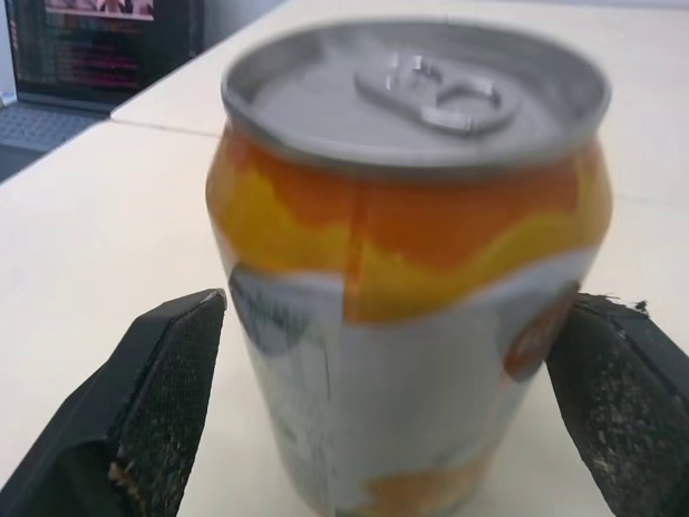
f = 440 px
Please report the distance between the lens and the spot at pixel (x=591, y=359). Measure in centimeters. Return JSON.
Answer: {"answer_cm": 7.7}
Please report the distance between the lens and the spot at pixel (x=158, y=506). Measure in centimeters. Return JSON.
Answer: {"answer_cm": 6.5}
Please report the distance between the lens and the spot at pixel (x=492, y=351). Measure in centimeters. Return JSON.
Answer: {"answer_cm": 6.6}
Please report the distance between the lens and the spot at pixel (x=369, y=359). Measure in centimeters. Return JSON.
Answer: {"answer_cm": 6.5}
